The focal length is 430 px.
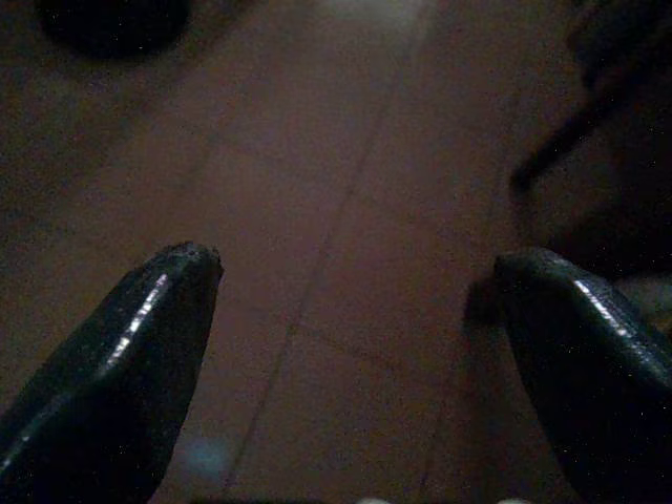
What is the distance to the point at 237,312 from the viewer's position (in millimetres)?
723

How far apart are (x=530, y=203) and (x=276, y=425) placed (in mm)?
668

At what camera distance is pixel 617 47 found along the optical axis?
0.966 m

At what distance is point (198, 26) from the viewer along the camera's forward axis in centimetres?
92.2

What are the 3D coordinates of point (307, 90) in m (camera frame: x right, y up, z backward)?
(-0.059, 0.327, -0.900)

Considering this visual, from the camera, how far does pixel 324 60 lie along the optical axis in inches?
36.97

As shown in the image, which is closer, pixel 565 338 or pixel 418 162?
pixel 565 338

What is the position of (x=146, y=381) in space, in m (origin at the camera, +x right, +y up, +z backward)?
(-0.028, -0.021, -0.064)

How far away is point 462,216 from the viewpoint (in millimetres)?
858

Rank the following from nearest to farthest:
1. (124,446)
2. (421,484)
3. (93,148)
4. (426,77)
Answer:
1. (124,446)
2. (421,484)
3. (93,148)
4. (426,77)

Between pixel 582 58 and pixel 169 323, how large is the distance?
49.85 inches

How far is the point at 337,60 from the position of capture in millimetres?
946

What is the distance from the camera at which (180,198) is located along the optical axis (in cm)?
79.2

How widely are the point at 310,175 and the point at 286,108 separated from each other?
160mm

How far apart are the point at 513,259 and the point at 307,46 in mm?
966

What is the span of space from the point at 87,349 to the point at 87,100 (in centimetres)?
95.4

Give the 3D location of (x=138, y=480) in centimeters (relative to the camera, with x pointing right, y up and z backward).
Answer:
(-3.0, -3.6, -6.5)

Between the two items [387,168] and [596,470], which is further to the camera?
[387,168]

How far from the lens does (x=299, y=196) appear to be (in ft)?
2.694

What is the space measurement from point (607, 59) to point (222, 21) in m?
0.898

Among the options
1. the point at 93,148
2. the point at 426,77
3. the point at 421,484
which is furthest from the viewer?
the point at 426,77

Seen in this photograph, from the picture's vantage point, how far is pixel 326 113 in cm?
88.7

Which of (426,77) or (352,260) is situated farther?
(426,77)
